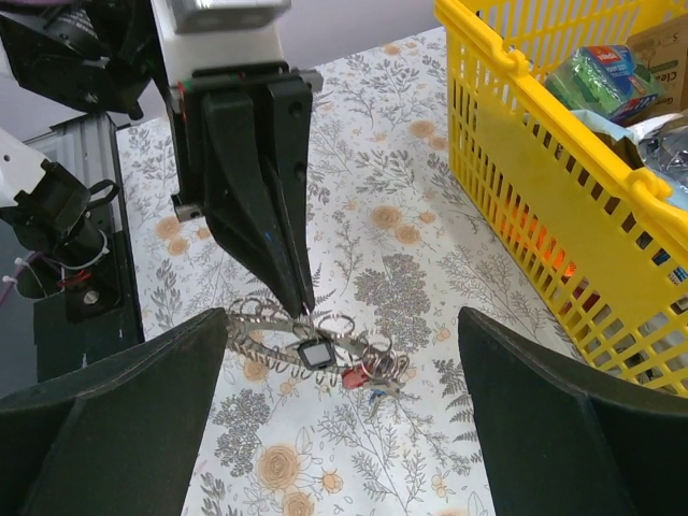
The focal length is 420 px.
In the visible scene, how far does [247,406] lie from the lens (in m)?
0.45

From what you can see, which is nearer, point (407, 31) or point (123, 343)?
point (123, 343)

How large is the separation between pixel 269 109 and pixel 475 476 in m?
0.37

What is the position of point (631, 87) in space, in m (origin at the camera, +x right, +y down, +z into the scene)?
(0.289, -0.176, 0.420)

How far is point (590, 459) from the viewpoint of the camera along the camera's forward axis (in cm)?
6.8

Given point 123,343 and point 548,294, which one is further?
point 123,343

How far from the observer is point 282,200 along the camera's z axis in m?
0.23

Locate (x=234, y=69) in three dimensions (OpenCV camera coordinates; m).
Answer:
(-0.053, -0.094, 0.204)

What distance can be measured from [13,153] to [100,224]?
18.2 cm

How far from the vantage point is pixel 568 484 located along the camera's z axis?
0.247 ft

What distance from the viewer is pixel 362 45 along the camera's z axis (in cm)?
84.1

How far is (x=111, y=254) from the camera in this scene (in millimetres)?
568

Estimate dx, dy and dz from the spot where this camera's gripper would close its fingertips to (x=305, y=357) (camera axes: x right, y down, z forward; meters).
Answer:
(-0.022, 0.039, 0.110)

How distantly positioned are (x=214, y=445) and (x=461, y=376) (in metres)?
0.27

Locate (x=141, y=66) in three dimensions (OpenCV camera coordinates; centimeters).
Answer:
(-13.1, -12.7, 27.0)

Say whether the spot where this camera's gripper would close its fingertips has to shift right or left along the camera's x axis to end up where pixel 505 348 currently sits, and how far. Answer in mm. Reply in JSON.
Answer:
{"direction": "right", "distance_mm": 41}

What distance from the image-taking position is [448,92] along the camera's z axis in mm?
492

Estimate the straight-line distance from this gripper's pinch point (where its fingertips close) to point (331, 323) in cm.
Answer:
34.6

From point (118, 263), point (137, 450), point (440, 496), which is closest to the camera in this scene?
point (137, 450)

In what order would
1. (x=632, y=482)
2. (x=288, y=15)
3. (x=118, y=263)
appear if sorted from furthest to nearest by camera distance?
(x=288, y=15), (x=118, y=263), (x=632, y=482)

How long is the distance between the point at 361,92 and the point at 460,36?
33.8cm

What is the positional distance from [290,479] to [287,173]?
1.037ft

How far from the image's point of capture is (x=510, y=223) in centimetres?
47.2

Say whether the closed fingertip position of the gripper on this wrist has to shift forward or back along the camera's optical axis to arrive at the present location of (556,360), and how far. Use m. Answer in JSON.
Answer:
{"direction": "back", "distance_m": 0.054}

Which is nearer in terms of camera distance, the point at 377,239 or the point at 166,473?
the point at 166,473

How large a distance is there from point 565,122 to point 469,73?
0.15 metres

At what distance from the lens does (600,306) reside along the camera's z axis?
0.37 metres
